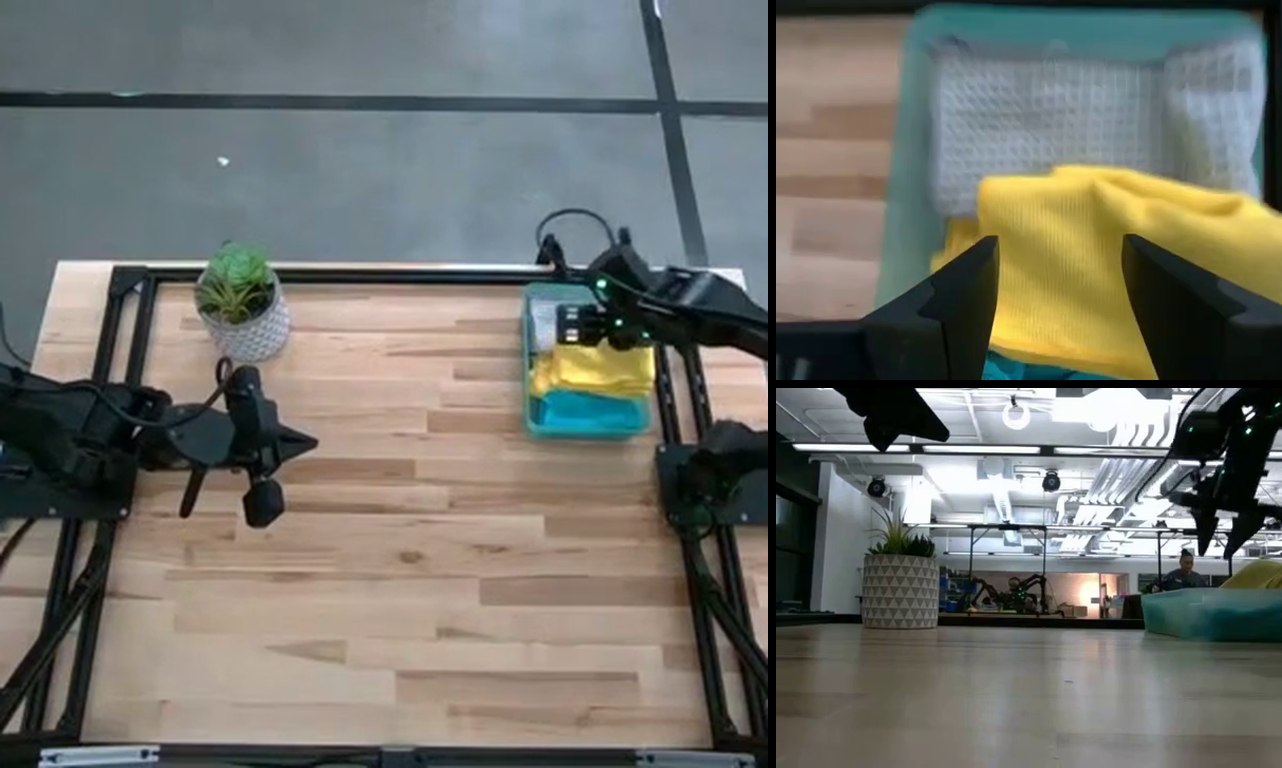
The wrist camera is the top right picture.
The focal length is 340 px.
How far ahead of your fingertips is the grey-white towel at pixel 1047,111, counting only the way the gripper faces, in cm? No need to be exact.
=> Still 11cm.
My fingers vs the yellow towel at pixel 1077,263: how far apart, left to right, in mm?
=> Around 11mm to the right.
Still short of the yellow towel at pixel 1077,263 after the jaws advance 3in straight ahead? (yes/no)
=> No.
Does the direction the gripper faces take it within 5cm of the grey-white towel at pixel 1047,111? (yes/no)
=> Yes.
